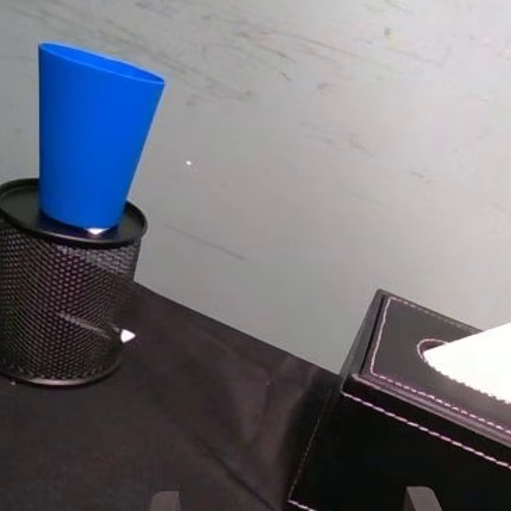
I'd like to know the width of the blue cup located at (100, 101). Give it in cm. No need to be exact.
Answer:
5 cm
